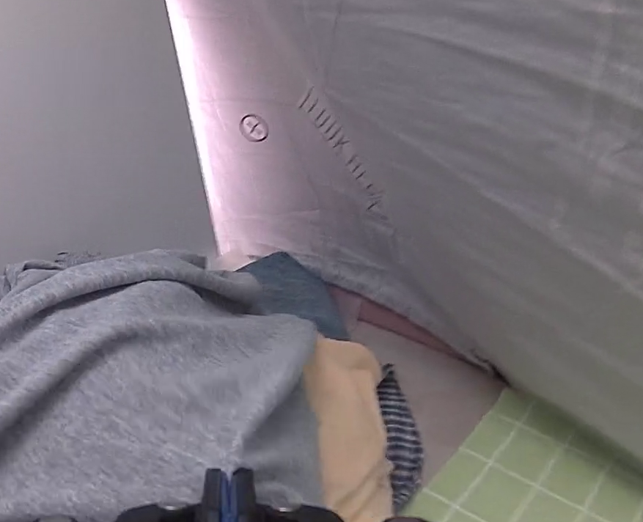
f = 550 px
How far away does the point at <127, 101> sit from the point where this was shot?
=> 0.44 m
Quick check: how far is the point at <127, 101> from the table seen at <551, 498>?
=> 0.45 m
Of the point at <393, 264> and the table seen at <551, 498>, is the latter farther from the camera?
=> no
Which is further into the scene, the point at <228, 189> or the point at <641, 12>?
=> the point at <228, 189>
